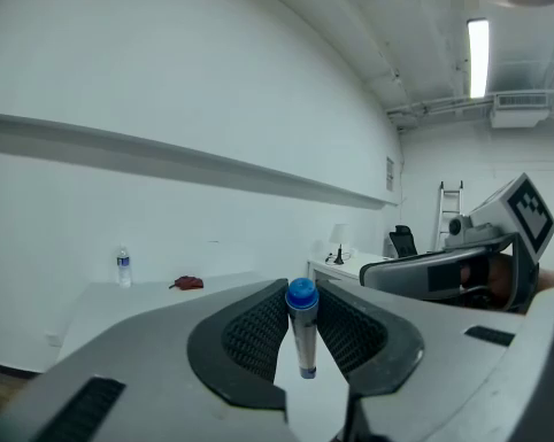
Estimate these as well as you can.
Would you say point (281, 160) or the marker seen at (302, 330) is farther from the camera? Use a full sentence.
In terms of distance to the camera, between point (281, 160) and the marker seen at (302, 330) the larger belongs to point (281, 160).
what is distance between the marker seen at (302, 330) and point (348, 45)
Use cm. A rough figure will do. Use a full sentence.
Point (348, 45) lies at a distance from the marker seen at (302, 330) of about 231 cm.
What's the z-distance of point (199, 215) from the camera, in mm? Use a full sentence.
Point (199, 215) lies at roughly 890 mm from the camera.
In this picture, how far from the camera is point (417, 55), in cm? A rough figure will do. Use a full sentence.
Point (417, 55) sits 107 cm from the camera.
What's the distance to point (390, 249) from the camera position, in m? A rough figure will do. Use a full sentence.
The z-distance from the camera to point (390, 249) is 2.73 m.
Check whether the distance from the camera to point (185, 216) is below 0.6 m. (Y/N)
N.
